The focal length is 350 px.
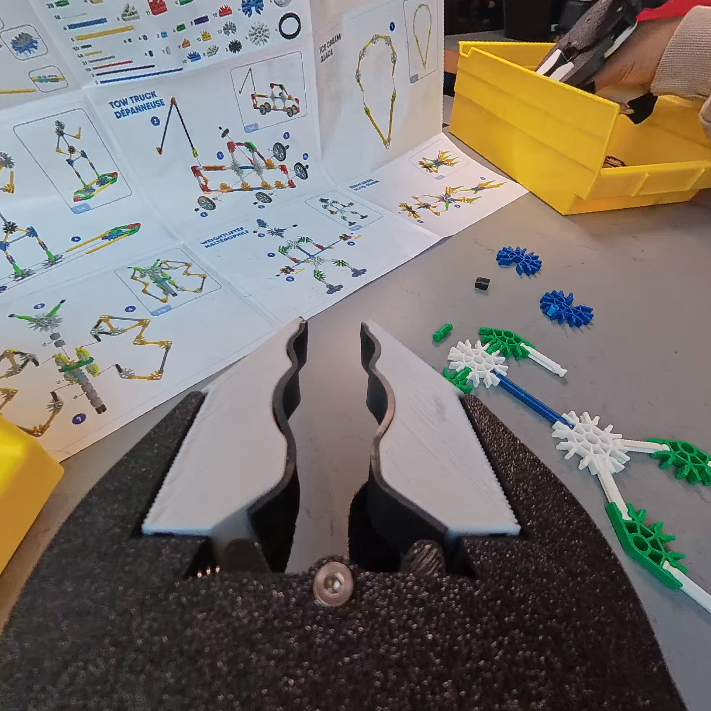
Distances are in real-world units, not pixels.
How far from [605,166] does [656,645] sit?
0.602 meters

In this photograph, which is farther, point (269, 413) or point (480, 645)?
point (269, 413)

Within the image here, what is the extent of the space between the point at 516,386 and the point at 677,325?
169mm

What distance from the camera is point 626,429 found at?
21.9 centimetres

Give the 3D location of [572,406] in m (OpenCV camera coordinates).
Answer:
(0.135, 0.032, 0.227)

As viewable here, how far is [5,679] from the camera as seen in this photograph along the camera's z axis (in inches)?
1.69

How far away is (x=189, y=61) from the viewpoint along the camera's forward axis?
271 millimetres

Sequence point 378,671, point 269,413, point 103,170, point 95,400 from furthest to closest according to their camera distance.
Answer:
point 103,170, point 95,400, point 269,413, point 378,671

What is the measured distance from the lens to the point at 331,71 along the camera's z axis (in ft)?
1.124

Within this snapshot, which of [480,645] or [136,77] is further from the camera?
[136,77]

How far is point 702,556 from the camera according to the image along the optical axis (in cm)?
17.4

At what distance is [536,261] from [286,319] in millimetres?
231

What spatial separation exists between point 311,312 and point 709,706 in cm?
26.6

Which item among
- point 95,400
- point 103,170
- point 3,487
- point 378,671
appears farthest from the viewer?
point 103,170

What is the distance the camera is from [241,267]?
29.0 centimetres

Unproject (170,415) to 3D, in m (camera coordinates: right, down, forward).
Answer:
(-0.046, 0.015, 0.086)

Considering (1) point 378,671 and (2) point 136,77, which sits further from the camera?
(2) point 136,77

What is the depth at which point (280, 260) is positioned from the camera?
0.985 ft

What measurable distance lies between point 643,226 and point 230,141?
438mm

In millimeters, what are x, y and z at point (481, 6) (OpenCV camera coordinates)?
(906, -2526, 2641)

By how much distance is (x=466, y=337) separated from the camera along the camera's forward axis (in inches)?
10.20

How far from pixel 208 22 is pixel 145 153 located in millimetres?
111

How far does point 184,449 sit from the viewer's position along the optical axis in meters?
0.077
